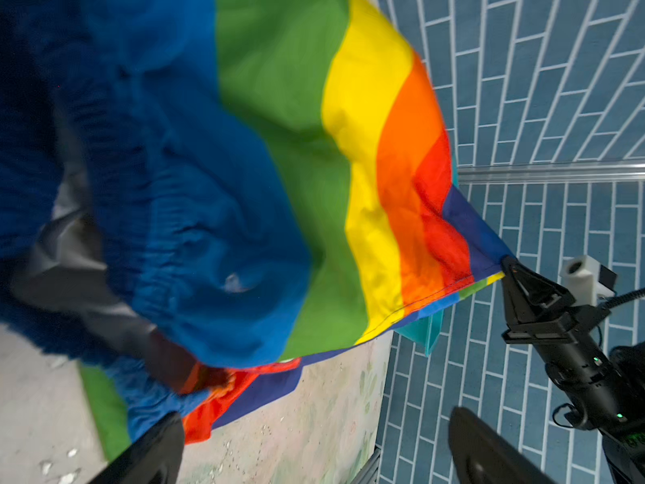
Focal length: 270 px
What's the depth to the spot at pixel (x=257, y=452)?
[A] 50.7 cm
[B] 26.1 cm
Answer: [B]
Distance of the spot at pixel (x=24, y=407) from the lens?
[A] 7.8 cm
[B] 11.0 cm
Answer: [B]
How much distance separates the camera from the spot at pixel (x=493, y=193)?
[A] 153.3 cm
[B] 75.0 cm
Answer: [B]
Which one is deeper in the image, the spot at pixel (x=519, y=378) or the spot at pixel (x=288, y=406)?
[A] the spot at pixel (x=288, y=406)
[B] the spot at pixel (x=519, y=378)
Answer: [B]
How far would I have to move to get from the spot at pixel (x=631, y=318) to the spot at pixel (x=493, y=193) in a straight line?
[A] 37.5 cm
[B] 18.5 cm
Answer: [A]
